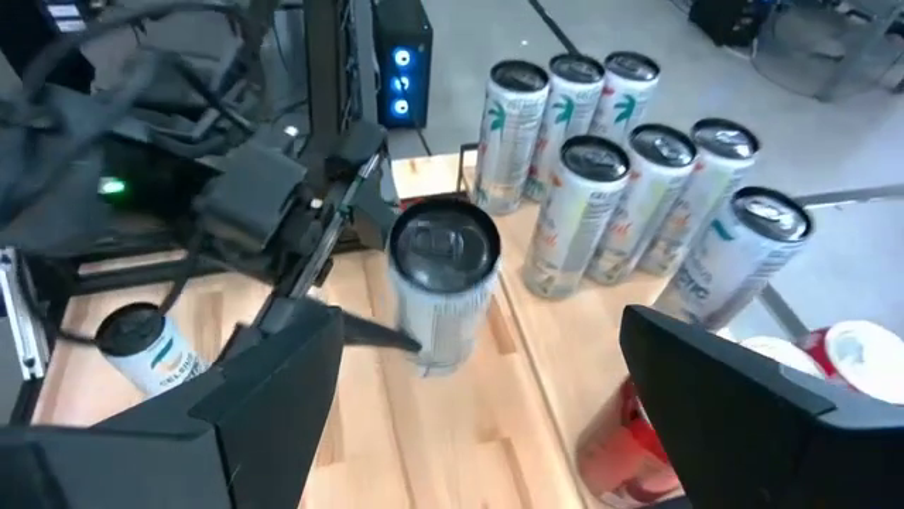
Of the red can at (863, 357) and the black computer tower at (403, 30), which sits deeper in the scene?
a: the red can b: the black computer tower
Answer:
b: the black computer tower
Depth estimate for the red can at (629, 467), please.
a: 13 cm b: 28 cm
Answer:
b: 28 cm
